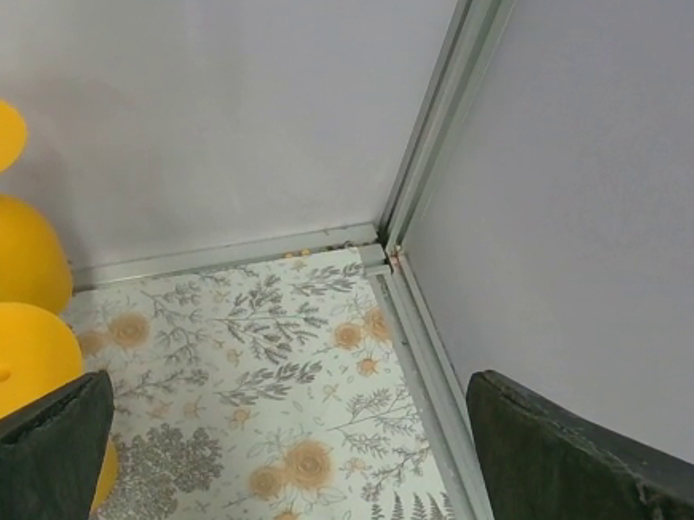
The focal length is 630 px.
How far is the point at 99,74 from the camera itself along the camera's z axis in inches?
18.32

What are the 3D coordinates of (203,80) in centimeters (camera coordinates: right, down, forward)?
(-11.6, -14.4, 50.4)

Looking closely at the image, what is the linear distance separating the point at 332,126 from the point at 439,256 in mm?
186

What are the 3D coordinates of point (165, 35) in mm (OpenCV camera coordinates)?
(-134, -164, 459)

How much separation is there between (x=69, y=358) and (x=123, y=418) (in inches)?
11.51

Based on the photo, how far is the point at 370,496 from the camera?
55.6 cm

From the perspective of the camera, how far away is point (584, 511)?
0.301ft

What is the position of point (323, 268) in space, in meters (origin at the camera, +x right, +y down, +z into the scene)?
(-0.027, 0.010, 0.688)

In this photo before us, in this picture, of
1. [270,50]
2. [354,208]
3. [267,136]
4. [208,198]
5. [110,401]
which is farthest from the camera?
[354,208]

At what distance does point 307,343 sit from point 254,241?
5.54 inches

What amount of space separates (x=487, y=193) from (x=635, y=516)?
514 millimetres

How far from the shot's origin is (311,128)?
59.1 cm

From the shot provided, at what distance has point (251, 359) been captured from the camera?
24.10 inches

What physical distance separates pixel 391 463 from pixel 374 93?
13.41 inches

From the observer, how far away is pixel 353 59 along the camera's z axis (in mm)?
539

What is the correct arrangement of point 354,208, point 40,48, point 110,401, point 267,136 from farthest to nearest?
point 354,208, point 267,136, point 40,48, point 110,401

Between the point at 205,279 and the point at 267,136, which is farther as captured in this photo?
the point at 205,279

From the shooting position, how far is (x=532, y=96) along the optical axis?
49.5 cm

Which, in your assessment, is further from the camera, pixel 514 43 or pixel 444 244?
pixel 444 244

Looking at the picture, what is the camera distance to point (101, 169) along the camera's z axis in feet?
1.785

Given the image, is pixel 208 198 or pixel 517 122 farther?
pixel 208 198

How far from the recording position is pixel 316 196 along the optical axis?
67.9 cm

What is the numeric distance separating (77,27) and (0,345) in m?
0.248
